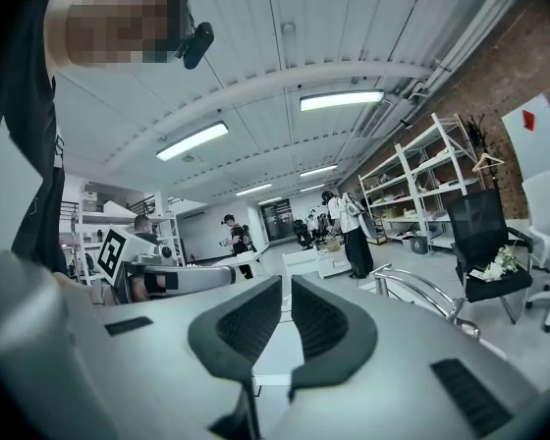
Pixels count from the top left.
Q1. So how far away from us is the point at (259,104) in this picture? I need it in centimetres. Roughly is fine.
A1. Its depth is about 175 centimetres.

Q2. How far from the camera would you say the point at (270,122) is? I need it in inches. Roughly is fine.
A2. The camera is 87 inches from the point at (270,122).

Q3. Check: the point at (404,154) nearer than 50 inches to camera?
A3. No.

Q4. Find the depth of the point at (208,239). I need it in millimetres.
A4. The point at (208,239) sits about 4861 millimetres away.

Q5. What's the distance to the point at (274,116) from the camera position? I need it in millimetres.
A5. That's 2071 millimetres.

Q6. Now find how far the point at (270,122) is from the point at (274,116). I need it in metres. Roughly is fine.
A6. About 0.16 metres, straight-line.

